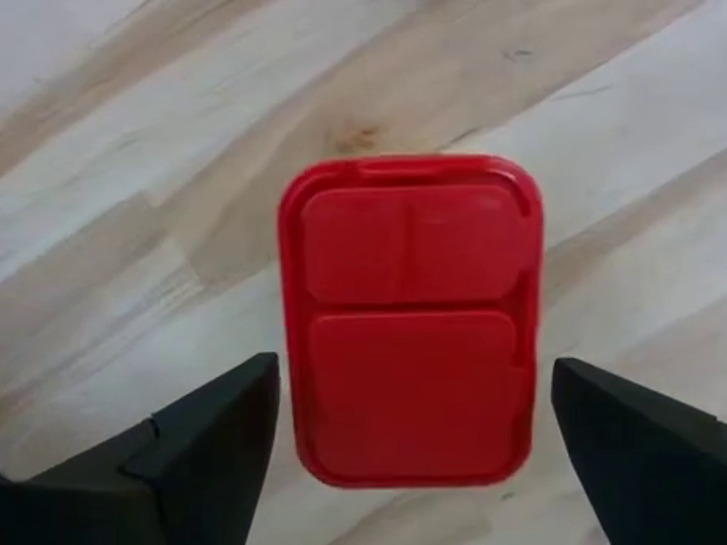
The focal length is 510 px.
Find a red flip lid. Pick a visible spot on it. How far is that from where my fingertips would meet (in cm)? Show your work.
Where the fingertips would meet: pixel (419, 377), depth ≈ 11.0 cm
Red flip lid: pixel (410, 230), depth ≈ 9.5 cm
Forward = object depth - fingertip depth = 9.5 - 11.0 = -1.5 cm
Right of the fingertips ≈ -0.3 cm
Down from the fingertips ≈ -3.0 cm
Straight-line distance = √(forward² + right² + down²) = √((-1.5)² + (-0.3)² + (-3.0)²) = 3.4 cm
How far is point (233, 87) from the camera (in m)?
0.163
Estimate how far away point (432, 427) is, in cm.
10.2
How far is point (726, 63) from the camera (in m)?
0.163
